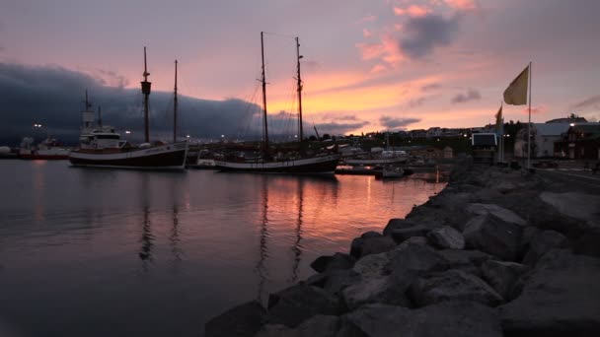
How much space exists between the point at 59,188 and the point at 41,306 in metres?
34.6

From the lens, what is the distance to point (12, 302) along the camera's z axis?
31.1 feet

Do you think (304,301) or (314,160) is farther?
(314,160)

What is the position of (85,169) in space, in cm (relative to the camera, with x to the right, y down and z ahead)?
(-4073, 28, 7356)

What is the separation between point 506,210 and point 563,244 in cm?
376

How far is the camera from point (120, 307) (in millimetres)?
9117

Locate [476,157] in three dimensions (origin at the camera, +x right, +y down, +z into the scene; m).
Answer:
(23.54, -1.52, 51.81)

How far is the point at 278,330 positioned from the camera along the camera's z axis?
609 cm

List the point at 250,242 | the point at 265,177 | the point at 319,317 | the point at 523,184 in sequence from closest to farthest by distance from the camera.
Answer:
the point at 319,317, the point at 250,242, the point at 523,184, the point at 265,177

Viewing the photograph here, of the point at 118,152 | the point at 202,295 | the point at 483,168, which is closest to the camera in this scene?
the point at 202,295

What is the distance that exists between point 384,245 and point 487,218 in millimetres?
2766

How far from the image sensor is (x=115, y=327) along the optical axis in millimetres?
8242

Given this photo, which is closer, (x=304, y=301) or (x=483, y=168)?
(x=304, y=301)

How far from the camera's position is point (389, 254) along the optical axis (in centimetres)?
923

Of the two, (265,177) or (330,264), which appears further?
(265,177)

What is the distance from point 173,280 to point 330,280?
4861 mm

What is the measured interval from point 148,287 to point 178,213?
1350 cm

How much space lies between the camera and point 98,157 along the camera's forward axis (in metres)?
79.0

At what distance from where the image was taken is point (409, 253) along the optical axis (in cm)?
808

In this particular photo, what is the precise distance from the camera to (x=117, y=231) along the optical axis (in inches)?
698

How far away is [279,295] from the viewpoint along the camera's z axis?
7848 mm

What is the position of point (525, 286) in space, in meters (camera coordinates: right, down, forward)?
(3.35, 1.75, 5.75)

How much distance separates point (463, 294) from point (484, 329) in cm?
155
